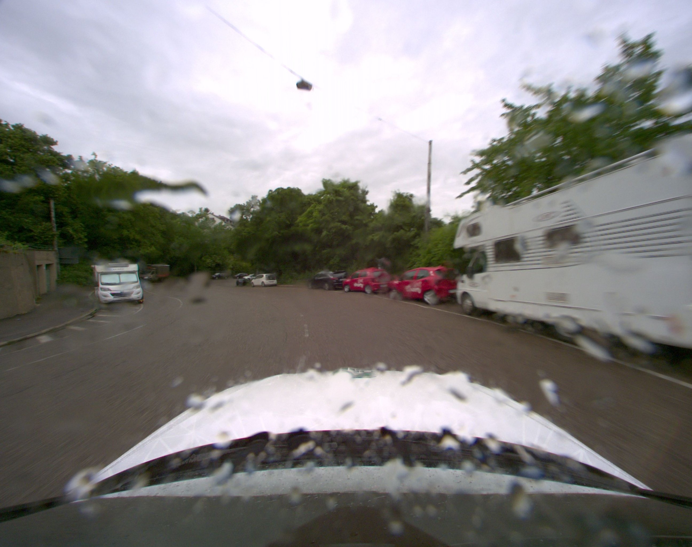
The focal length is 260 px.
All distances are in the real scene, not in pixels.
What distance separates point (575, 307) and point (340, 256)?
22.5 metres

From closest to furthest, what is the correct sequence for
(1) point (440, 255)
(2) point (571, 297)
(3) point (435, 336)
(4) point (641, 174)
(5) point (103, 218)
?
(4) point (641, 174) < (2) point (571, 297) < (3) point (435, 336) < (1) point (440, 255) < (5) point (103, 218)

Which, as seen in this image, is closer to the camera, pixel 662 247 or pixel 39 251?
pixel 662 247

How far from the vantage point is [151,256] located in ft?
140

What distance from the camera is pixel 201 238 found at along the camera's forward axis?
177ft

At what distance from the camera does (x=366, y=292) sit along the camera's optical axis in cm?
1500

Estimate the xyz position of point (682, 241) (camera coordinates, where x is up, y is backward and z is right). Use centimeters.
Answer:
(37, -322, 412)

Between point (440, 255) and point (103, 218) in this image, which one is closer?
point (440, 255)

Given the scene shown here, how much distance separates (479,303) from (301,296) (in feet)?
35.3

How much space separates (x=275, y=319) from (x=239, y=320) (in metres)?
1.22

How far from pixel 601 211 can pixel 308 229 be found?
2554 cm

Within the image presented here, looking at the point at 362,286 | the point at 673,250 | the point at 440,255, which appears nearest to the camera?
the point at 673,250

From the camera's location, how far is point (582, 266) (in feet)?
14.4

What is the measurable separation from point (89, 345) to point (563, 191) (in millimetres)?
11204

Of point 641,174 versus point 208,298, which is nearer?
point 641,174

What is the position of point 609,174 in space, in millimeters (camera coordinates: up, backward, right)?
(1466, -3939, 3937)

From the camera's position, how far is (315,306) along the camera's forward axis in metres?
11.4

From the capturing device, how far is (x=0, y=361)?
5.56m

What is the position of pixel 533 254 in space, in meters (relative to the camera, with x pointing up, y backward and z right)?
(0.36, -5.37, 3.77)

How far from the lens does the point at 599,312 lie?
4182mm

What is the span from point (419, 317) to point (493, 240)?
9.57ft

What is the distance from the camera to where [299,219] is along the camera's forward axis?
29047 mm

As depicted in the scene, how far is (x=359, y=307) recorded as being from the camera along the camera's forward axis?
1053 cm
